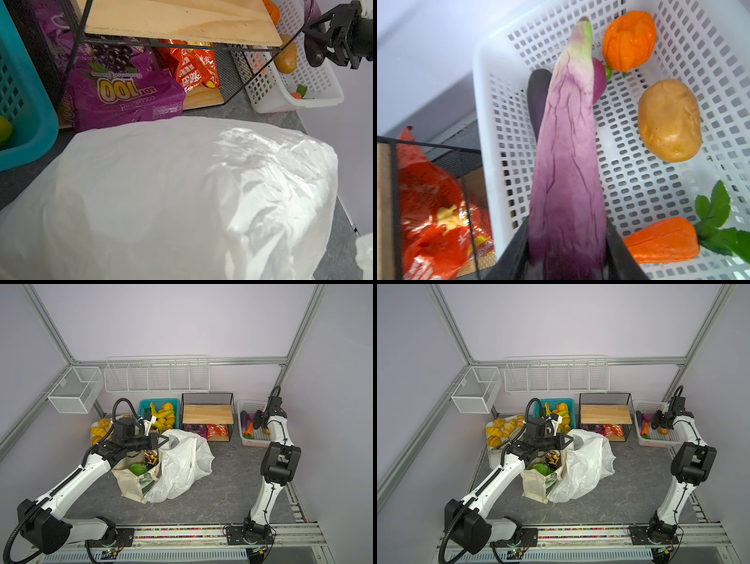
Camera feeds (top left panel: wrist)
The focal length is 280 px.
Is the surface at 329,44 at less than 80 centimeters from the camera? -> Yes.
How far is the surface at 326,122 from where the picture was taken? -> 69.9 centimeters.
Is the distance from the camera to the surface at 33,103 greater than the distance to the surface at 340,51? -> No.
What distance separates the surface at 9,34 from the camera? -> 28.6 centimeters.
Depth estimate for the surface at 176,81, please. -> 39.0 centimeters.
